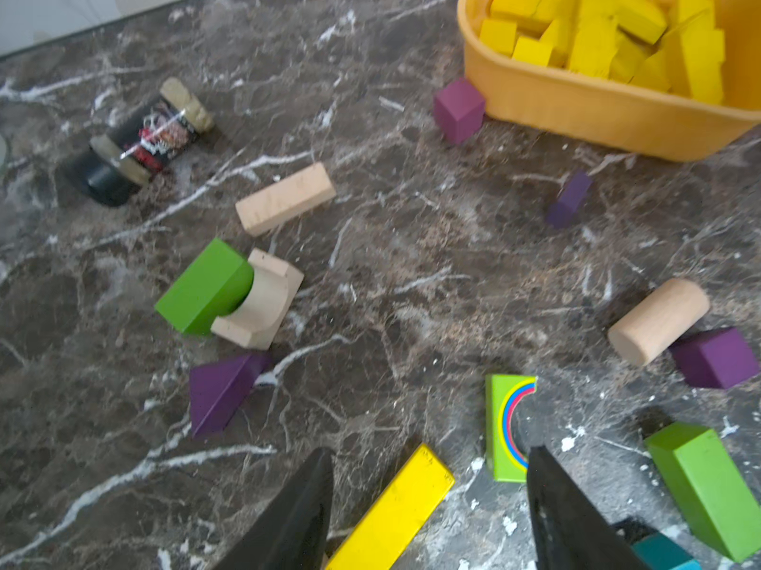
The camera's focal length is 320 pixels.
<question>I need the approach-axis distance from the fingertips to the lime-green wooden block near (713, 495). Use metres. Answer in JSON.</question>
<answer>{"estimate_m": 0.051}</answer>
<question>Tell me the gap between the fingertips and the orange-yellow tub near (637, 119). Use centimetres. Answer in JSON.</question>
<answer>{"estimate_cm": 25.8}</answer>
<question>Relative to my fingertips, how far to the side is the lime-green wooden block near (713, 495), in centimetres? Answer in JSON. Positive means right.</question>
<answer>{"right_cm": 16.5}</answer>
